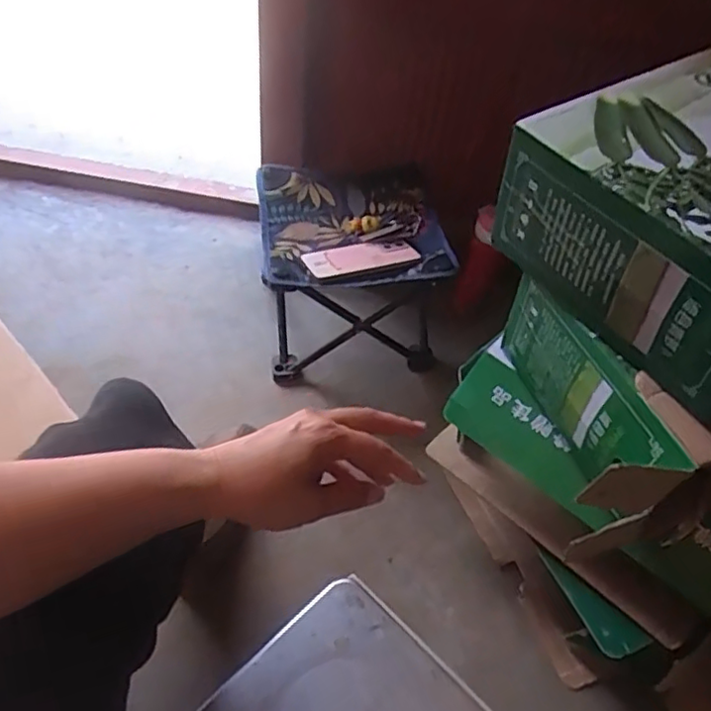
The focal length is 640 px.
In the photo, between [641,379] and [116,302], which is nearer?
[641,379]

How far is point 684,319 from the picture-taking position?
0.48 m

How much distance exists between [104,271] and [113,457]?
82.0 cm

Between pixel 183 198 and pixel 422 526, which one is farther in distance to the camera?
pixel 183 198

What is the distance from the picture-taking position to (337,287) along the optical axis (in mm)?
886

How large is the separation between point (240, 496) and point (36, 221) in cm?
98.3

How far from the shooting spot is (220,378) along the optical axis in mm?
1022

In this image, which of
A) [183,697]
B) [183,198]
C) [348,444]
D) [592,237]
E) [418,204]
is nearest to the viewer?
[348,444]

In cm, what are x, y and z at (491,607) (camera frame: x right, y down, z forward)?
(17.3, 32.1, 81.4)

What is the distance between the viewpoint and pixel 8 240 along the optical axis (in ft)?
3.65

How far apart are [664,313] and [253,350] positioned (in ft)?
2.27

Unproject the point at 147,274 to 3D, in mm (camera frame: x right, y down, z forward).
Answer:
(-365, -141, 1120)

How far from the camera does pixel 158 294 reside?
44.16 inches

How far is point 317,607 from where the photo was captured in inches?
26.78

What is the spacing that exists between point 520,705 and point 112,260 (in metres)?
0.92

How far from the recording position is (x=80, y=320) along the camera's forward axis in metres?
1.06

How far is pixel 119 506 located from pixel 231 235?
0.93m

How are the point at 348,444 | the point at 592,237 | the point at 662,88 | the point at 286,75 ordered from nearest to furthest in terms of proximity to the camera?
1. the point at 348,444
2. the point at 592,237
3. the point at 662,88
4. the point at 286,75

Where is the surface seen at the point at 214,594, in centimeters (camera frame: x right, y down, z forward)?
(-17.2, 29.2, 78.0)

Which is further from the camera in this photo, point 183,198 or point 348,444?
point 183,198

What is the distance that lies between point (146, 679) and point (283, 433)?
0.49 m

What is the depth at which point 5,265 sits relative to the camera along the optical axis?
3.503ft

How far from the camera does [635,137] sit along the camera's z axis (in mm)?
532
